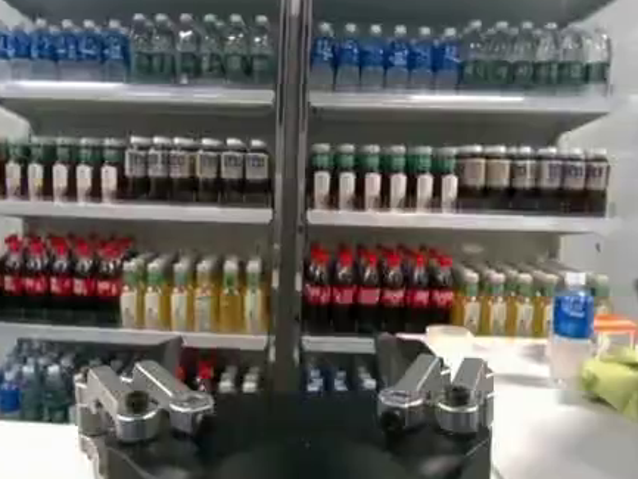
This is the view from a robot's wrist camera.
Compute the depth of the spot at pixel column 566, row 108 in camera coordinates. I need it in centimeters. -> 149.5 centimeters.
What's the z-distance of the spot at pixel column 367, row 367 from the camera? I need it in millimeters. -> 1524 millimeters.
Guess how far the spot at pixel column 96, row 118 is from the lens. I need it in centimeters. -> 160.7 centimeters.
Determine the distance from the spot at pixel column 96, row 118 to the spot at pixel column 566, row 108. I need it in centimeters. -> 148.3 centimeters.
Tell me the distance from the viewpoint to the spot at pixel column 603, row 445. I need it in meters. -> 0.690 meters.
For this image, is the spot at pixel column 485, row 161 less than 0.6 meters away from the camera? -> No.
